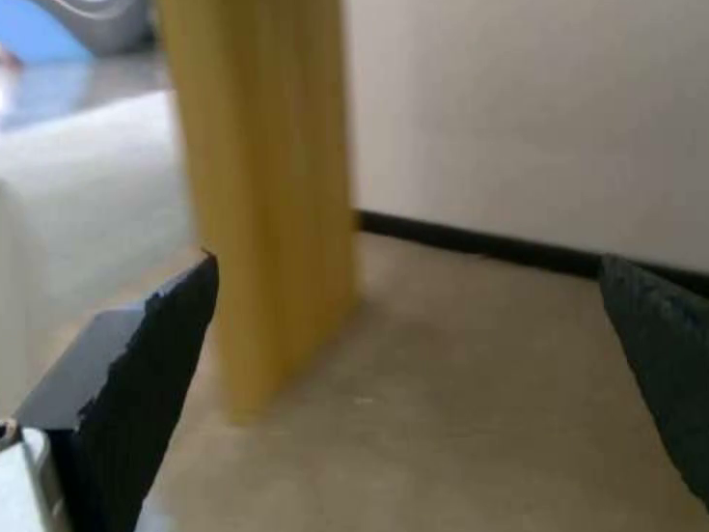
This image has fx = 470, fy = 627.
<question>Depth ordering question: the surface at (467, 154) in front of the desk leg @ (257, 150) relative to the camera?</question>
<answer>No</answer>
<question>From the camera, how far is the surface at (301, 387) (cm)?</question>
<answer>Roughly 88.7 cm.</answer>
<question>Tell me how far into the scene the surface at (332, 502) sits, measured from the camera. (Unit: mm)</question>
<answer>It's 689 mm away.</answer>
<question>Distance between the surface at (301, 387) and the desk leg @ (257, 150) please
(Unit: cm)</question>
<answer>Just about 33.9 cm.</answer>
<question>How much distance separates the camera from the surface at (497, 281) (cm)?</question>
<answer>110.9 cm, roughly.</answer>
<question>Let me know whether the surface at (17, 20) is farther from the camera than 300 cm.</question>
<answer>Yes</answer>
